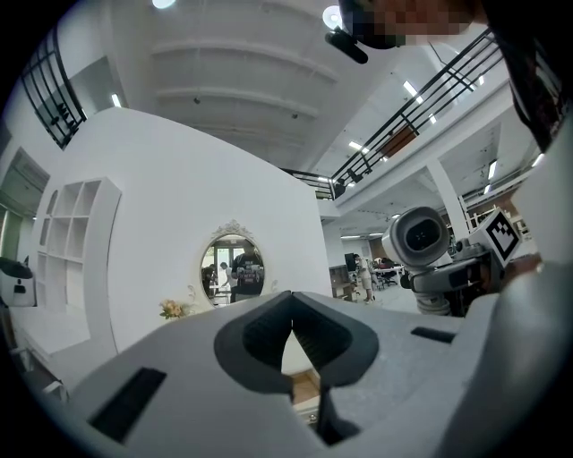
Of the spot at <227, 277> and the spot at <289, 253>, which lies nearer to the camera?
spot at <227, 277>
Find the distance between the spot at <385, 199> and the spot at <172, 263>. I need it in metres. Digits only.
4.198
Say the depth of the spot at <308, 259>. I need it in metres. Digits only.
1.118
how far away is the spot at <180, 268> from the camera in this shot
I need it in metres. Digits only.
0.727
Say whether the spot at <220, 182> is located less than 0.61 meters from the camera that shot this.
no
